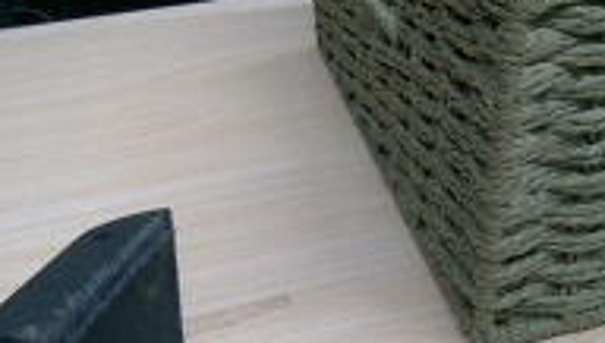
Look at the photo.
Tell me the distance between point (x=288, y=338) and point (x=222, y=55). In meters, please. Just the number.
0.224
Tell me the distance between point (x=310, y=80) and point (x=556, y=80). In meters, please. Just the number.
0.224
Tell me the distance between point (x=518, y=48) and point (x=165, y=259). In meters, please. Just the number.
0.108
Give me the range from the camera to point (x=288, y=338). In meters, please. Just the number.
0.235
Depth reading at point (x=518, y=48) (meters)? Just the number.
0.164
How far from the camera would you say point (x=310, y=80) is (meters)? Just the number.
0.385
